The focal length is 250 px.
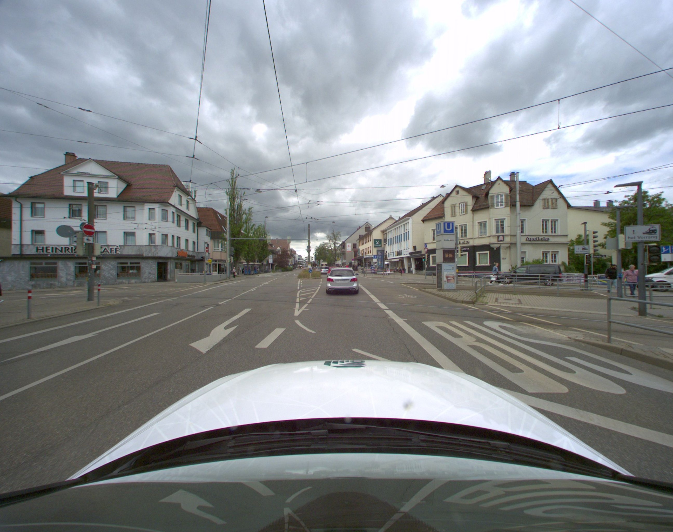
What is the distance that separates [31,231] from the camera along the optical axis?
27.3m

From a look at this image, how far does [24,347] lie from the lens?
5.48 metres

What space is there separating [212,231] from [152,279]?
21905 millimetres

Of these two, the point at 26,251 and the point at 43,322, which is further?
the point at 26,251

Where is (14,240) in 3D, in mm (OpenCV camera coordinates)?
(-34976, -2527, 26999)

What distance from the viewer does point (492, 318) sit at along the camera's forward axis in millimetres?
7448

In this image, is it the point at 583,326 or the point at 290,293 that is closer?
the point at 583,326

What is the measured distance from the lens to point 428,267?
3916 cm

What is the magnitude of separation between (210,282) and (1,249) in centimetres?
2931

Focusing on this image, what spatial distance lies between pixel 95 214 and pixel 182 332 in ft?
111

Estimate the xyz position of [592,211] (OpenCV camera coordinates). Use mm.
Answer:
(36634, -7626, 36635)

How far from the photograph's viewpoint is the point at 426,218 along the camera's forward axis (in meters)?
39.1

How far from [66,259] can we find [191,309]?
30052 mm

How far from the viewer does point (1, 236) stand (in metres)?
32.1

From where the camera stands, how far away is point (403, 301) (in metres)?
11.1

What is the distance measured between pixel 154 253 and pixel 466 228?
41.0 m

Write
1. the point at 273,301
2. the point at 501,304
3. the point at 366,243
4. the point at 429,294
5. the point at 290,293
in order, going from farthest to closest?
1. the point at 366,243
2. the point at 290,293
3. the point at 429,294
4. the point at 273,301
5. the point at 501,304

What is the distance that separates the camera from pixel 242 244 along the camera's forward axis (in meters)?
44.0

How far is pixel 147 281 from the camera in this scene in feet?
97.0

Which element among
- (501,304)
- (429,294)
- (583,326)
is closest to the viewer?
(583,326)

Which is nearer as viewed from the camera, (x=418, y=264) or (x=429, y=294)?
(x=429, y=294)

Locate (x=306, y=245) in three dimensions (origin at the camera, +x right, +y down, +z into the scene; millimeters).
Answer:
(-5226, -2733, 37573)

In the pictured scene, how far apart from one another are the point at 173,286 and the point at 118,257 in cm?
1006
